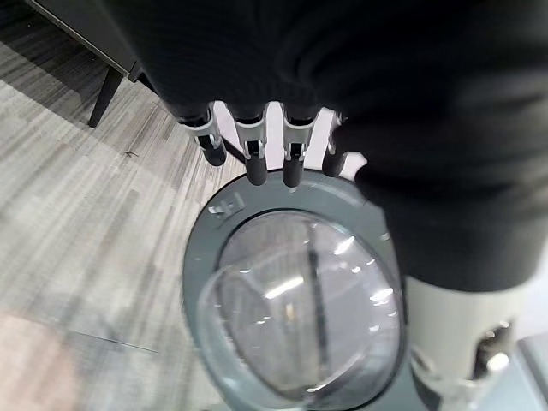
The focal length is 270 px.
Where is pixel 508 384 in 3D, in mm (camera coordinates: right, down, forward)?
(281, 201, 324)

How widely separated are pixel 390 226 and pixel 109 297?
0.681m

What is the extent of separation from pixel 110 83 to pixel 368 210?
79.4 centimetres

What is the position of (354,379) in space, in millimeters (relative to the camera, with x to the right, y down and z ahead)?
(97, 204, 344)

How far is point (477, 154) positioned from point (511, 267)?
32 millimetres

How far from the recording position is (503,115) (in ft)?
0.156

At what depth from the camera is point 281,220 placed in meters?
0.373

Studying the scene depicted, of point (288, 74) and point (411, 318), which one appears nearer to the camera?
point (288, 74)

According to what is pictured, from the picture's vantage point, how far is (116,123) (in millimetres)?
849

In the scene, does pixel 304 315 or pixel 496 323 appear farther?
pixel 304 315

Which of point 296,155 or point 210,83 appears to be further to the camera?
point 296,155

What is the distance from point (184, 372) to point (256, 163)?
64.6cm

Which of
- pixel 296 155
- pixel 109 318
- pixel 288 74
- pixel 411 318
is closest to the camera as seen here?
pixel 288 74

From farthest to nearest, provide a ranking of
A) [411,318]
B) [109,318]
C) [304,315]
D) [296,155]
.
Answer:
[109,318] > [304,315] > [296,155] > [411,318]

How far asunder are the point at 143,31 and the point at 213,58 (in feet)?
0.054

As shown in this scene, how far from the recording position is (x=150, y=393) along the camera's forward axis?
56.5 cm

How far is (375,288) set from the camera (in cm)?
32.2

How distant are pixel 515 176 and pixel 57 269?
71.2cm

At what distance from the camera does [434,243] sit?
67 millimetres

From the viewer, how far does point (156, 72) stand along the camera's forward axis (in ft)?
0.247

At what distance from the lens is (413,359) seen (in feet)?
0.319

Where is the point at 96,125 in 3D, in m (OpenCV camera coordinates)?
(-0.535, -0.279, 0.790)

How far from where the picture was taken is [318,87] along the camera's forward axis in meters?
0.065
